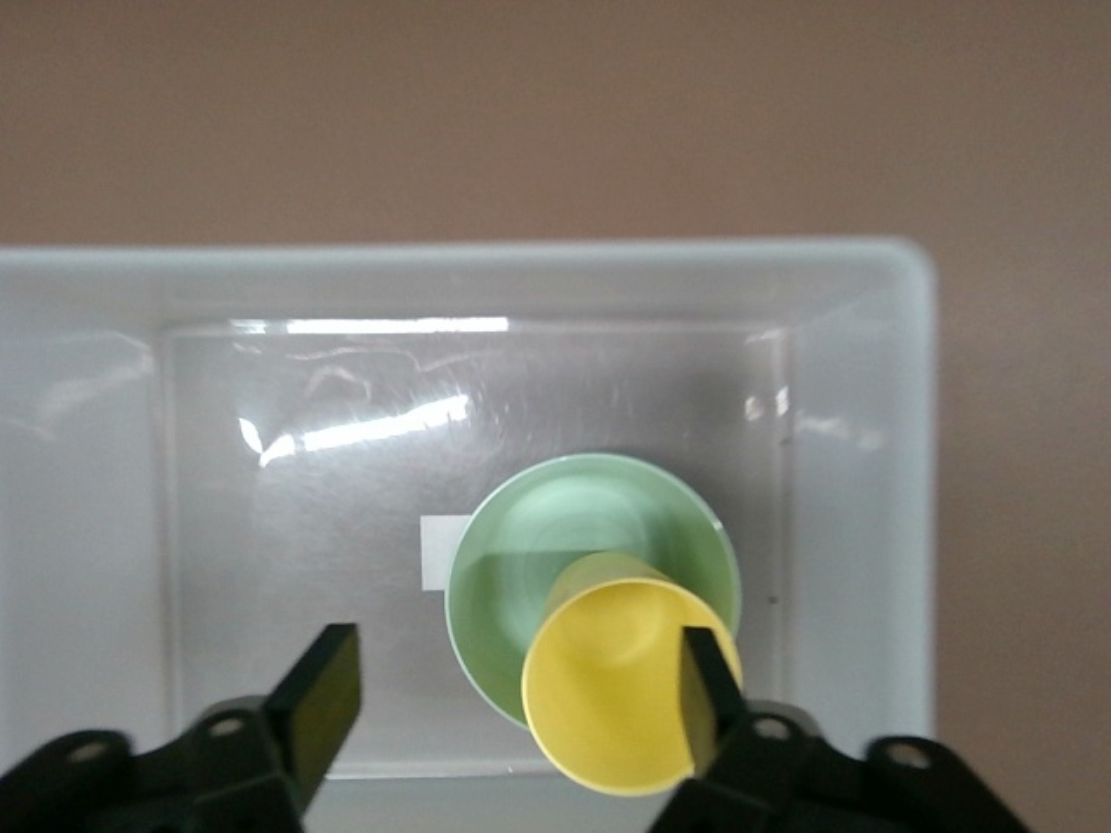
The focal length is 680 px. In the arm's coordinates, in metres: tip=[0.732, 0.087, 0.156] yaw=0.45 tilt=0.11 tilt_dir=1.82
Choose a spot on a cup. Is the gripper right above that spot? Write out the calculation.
Cup: at (599, 681)
Where the gripper would land: (533, 560)
Offset right in the image ≈ 0.029 m
Offset up in the image ≈ -0.048 m
Image right, in the arm's axes = (cos(yaw), sin(yaw)) = (cos(0.45), sin(0.45)) = (0.900, 0.435)
Image up, in the arm's axes = (-sin(yaw), cos(yaw)) = (-0.435, 0.900)
Move = offset right · image right + offset up · image up = 0.029 · (0.900, 0.435) + (-0.048) · (-0.435, 0.900) = (0.047, -0.031) m
Goal = tip + move = (0.732, 0.087) + (0.047, -0.031) = (0.779, 0.056) m
Length of the move = √(0.047² + (-0.031)²) = 0.056 m
Lined up (within 0.02 m)? 0.056 ≥ 0.02, so no
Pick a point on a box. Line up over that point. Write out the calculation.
Box: at (240, 429)
Where the gripper would land: (533, 560)
Offset right in the image ≈ -0.138 m
Offset up in the image ≈ 0.064 m
Image right, in the arm's axes = (cos(yaw), sin(yaw)) = (cos(0.45), sin(0.45)) = (0.900, 0.435)
Image up, in the arm's axes = (-sin(yaw), cos(yaw)) = (-0.435, 0.900)
Move = offset right · image right + offset up · image up = -0.138 · (0.900, 0.435) + 0.064 · (-0.435, 0.900) = (-0.152, -0.002) m
Goal = tip + move = (0.732, 0.087) + (-0.152, -0.002) = (0.580, 0.085) m
Length of the move = √((-0.152)² + (-0.002)²) = 0.152 m
Already lined up (within 0.02 m)? 0.152 ≥ 0.02, so no
